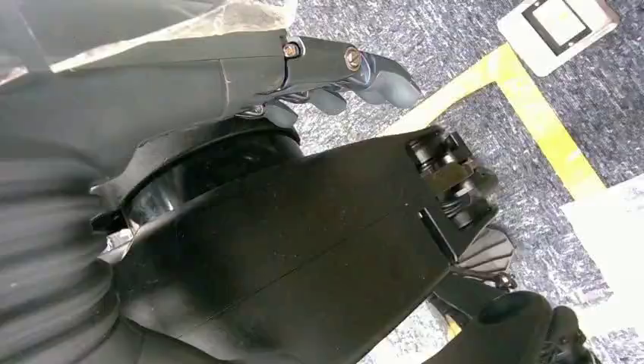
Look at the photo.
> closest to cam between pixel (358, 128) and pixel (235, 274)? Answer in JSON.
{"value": "pixel (235, 274)"}
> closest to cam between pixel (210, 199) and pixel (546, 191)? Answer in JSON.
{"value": "pixel (210, 199)"}
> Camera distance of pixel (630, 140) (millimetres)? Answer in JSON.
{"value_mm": 258}
